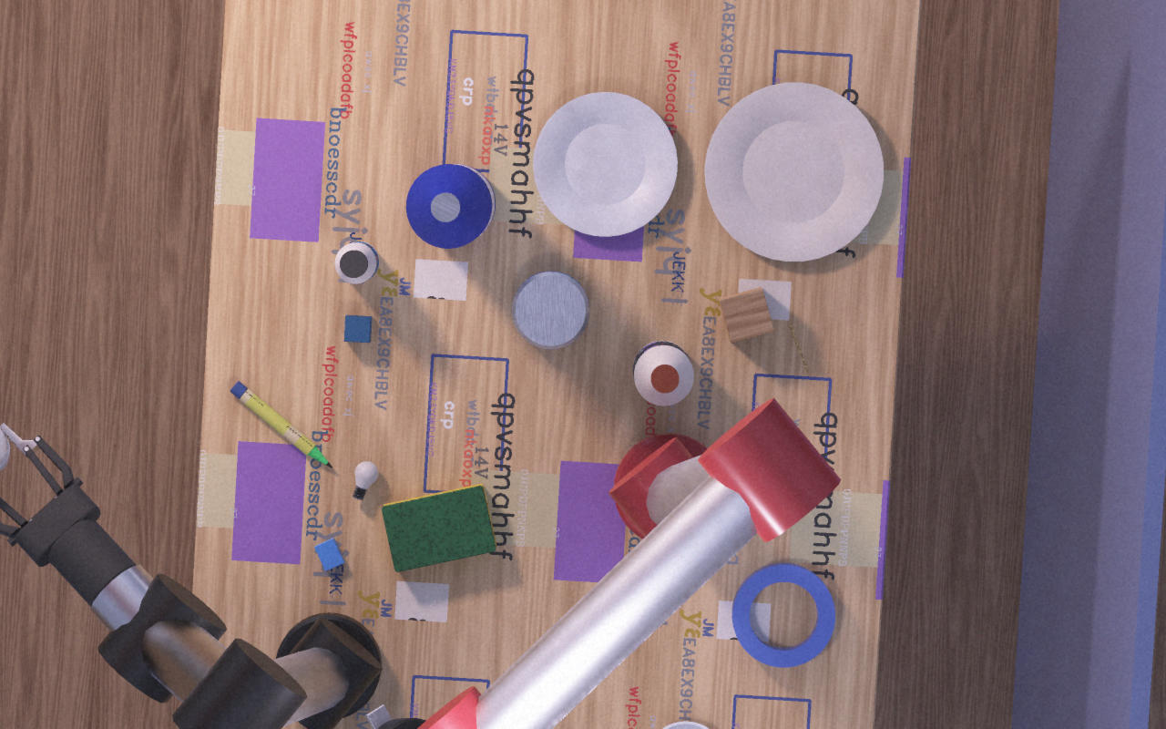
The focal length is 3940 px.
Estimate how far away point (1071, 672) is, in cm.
470.6
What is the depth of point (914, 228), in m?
5.26
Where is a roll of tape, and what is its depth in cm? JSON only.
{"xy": [797, 651], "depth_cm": 433.6}
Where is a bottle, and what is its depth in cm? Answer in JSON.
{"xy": [450, 205], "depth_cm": 402.4}
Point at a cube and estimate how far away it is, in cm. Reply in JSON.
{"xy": [358, 328], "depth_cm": 431.4}
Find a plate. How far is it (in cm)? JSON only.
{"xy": [605, 164], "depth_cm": 432.8}
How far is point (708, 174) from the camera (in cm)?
431.7
